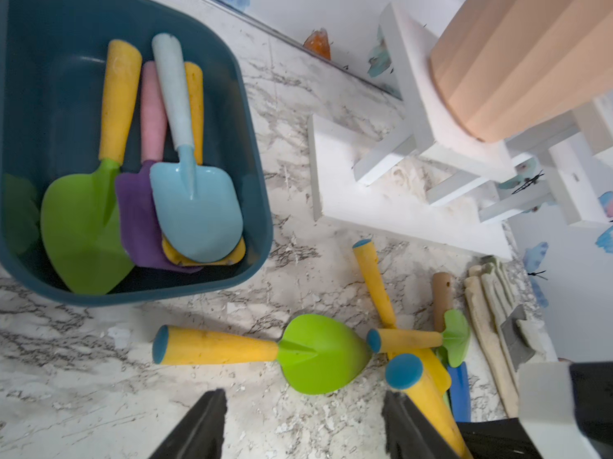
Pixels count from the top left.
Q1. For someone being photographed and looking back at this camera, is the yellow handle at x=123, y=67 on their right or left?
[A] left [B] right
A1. [B]

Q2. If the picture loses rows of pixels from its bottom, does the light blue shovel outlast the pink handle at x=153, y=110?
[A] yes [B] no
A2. [B]

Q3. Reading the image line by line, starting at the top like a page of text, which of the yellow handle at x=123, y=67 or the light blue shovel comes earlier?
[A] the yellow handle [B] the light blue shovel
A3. [A]

